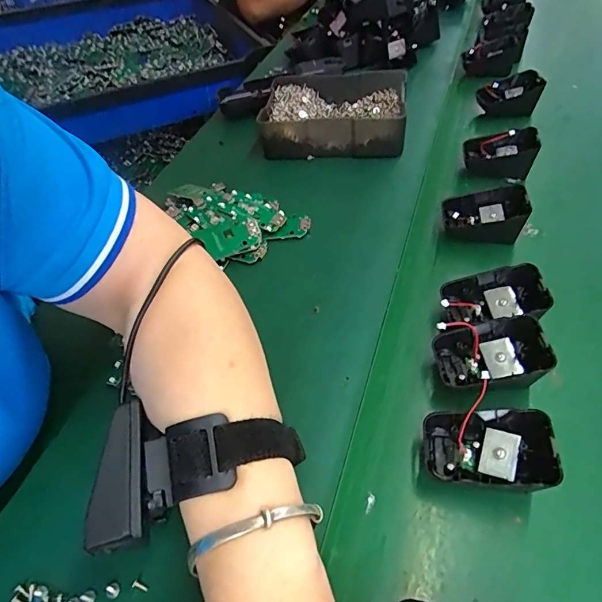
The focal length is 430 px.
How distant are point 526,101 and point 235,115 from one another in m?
0.350

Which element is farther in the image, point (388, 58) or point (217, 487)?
point (388, 58)

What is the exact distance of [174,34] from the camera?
0.929 meters

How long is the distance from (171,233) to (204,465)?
140 mm

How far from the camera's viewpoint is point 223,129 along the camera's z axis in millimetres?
766

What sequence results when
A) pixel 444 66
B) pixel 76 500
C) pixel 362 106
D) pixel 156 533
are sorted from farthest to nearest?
pixel 444 66, pixel 362 106, pixel 76 500, pixel 156 533

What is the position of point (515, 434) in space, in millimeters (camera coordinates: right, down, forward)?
(128, 79, 254)

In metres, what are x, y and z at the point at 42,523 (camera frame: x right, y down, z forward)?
(-0.161, 0.138, 0.267)

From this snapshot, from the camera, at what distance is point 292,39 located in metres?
0.665

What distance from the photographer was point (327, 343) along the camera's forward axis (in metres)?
0.328

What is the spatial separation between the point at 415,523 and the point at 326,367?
11.4 centimetres

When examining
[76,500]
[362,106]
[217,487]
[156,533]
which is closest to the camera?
[217,487]

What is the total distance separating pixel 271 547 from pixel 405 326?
0.201 m

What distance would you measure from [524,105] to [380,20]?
9.36 inches

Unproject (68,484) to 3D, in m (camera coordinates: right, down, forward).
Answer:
(-0.152, 0.120, 0.280)

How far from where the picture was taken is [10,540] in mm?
261

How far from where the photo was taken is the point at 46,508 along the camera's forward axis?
0.272 m

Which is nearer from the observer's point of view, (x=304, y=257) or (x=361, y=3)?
(x=304, y=257)

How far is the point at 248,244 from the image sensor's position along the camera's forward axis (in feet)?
1.263

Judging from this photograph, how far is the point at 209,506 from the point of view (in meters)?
0.193

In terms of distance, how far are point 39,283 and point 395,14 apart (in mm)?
560

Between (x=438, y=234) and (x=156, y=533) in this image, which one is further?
(x=438, y=234)

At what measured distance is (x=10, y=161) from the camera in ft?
0.711
